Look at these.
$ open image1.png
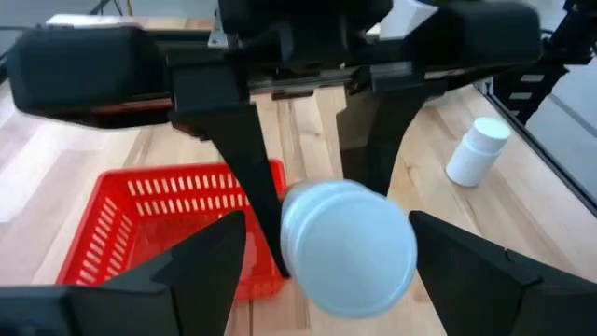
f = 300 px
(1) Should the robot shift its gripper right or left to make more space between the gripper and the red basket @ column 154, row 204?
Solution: Right.
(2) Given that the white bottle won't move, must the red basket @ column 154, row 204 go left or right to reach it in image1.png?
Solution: Right.
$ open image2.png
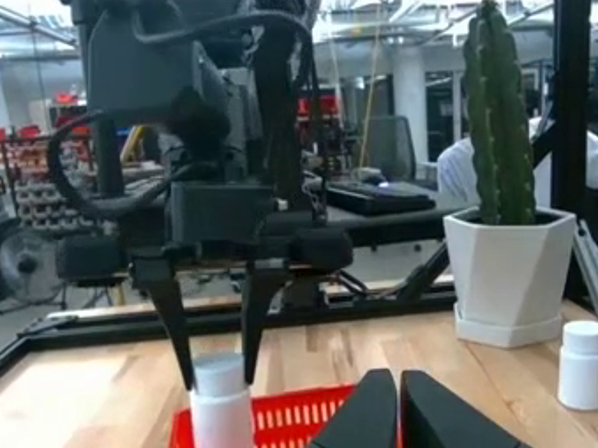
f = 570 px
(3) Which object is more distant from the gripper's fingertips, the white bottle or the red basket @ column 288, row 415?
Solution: The red basket.
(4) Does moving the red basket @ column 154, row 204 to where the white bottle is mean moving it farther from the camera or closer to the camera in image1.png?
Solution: Closer.
